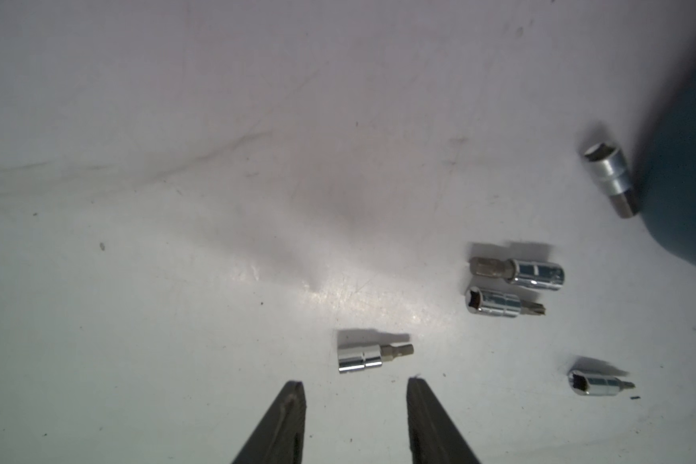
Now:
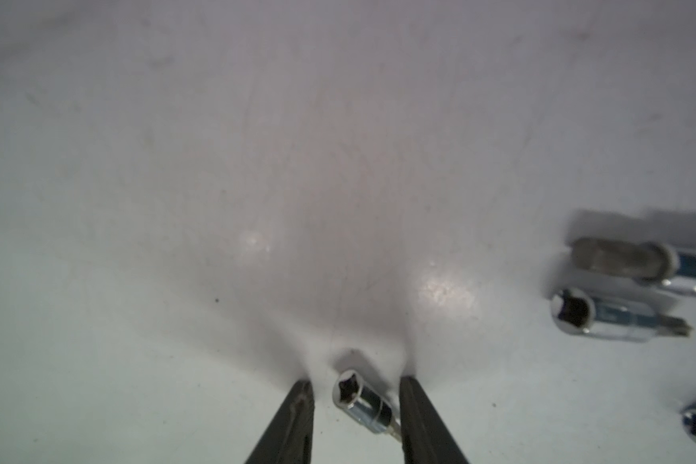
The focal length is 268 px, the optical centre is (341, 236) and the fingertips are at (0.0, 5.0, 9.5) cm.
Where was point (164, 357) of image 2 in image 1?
[220, 347]
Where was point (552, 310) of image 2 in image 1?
[466, 301]
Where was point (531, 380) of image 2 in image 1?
[465, 353]
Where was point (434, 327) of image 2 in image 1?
[398, 317]
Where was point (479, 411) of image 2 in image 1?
[435, 380]
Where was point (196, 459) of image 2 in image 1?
[227, 439]
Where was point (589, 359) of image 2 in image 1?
[498, 336]
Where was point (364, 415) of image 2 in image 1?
[356, 366]
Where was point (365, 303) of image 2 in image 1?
[355, 302]
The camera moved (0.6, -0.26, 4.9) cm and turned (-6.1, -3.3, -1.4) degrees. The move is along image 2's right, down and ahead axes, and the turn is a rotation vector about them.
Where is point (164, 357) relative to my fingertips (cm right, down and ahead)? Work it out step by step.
In image 1: (220, 347)
Lens distortion: small
With the camera's turn undone = (220, 347) rotated by (6.1, 3.3, 1.4) degrees = (240, 310)
Shift in x = 240 - 164 = 76 px
Pixels from centre = 240 - 341 = -101 px
Depth = (focal length * move right - pixels from centre * move ahead) / shift = (268 * 0.6 - (-101) * 4.9) / 76 = (160.8 - (-494.9)) / 76 = 655.7 / 76 = 8.6 cm
Right of the camera: about -5.8 cm
Down from the camera: about 3.7 cm
Offset = (right, down, depth) - fingertips = (-5.8, 3.7, 8.6) - (0.0, 5.0, 9.5) = (-5.8, -1.3, -0.9) cm
Is that point where the fingertips would close? no
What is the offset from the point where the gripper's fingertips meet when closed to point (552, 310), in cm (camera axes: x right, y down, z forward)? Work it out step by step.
In image 1: (466, 301)
Lens distortion: small
With the camera's turn undone = (466, 301) rotated by (6.1, 3.3, 1.4) degrees = (481, 276)
Shift in x = 481 - 552 = -71 px
Pixels from centre = 481 - 341 = 140 px
Depth = (focal length * move right - pixels from centre * move ahead) / shift = (268 * 0.6 - 140 * 4.9) / (-71) = (160.8 - 686) / (-71) = -525.2 / (-71) = 7.4 cm
Right of the camera = (x - centre x) * depth / focal length = (552 - 341) * 7.4 / 268 = 5.8 cm
Down from the camera = (y - centre y) * depth / focal length = (310 - 236) * 7.4 / 268 = 2.0 cm
Offset = (right, down, depth) - fingertips = (5.8, 2.0, 7.4) - (0.0, 5.0, 9.5) = (5.8, -3.0, -2.1) cm
Is that point where the fingertips would close? no
